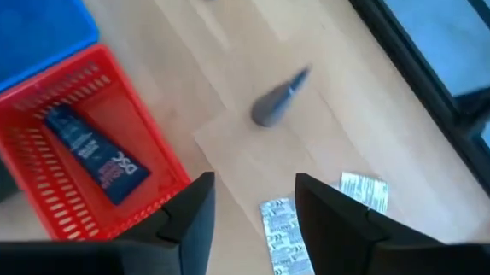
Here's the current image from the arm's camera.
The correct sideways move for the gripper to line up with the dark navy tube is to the left.
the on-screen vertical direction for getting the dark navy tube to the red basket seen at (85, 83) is up
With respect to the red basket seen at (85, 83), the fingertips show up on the right side of the frame.
